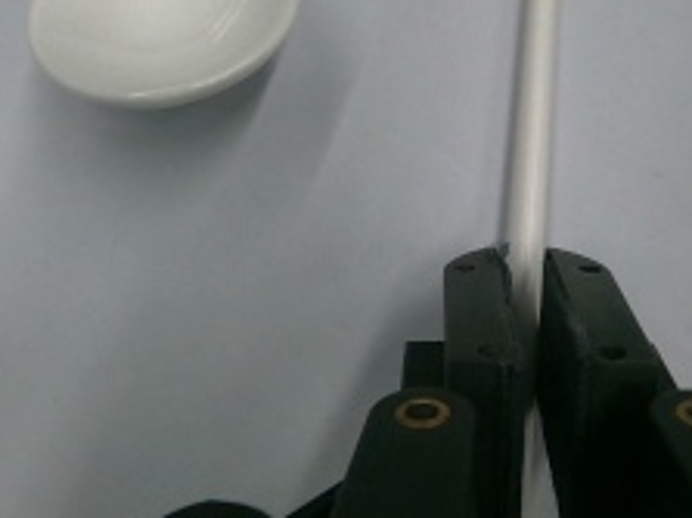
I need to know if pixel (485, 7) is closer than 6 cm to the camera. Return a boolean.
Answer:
False
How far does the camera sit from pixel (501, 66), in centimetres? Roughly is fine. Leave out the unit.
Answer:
12
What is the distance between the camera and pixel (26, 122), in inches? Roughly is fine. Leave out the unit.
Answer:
5
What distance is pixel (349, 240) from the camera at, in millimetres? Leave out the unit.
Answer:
119
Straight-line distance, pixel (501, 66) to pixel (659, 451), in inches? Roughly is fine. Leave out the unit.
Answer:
3
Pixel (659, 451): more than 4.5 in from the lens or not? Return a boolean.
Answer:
False
